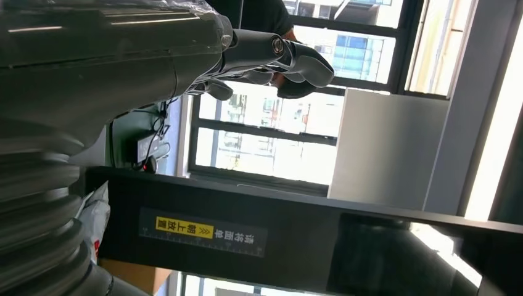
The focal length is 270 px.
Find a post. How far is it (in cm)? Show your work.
Location: (472, 105)
Edge pixels: (451, 100), (488, 110)
Size in the image = sqrt((488 - 451)^2 + (110 - 100)^2) = 38 px
Physical size ≈ 22.8 cm
Distance = focal length * physical size / size in the image = 270 * 22.8 / 38 = 162.0 cm
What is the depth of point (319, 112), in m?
2.218
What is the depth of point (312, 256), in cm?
39.6
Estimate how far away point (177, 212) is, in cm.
41.0
